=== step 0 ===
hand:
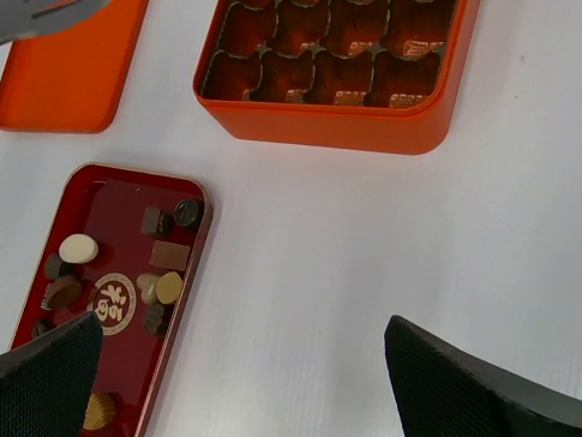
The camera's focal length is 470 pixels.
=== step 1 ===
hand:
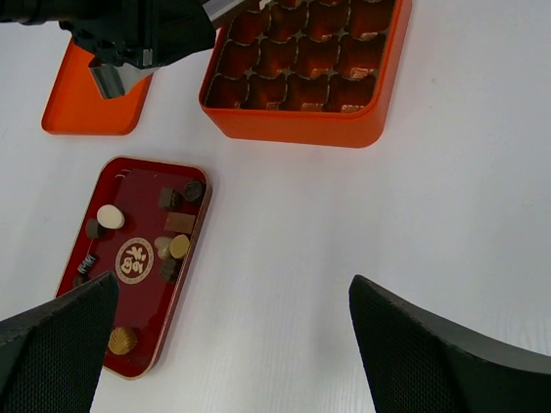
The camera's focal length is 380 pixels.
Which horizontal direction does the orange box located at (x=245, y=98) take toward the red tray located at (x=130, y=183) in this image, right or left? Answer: Left.
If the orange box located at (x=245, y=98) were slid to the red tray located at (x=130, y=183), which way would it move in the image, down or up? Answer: Down.
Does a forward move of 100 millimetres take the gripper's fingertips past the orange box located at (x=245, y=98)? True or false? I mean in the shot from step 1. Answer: False.
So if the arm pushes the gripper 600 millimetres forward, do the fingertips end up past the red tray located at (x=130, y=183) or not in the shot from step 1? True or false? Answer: True.
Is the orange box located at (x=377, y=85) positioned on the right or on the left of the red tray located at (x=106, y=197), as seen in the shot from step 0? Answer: Right.
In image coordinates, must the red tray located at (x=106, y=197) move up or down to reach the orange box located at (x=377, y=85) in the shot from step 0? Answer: Up.
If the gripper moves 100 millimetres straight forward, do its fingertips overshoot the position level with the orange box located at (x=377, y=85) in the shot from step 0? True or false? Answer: False.
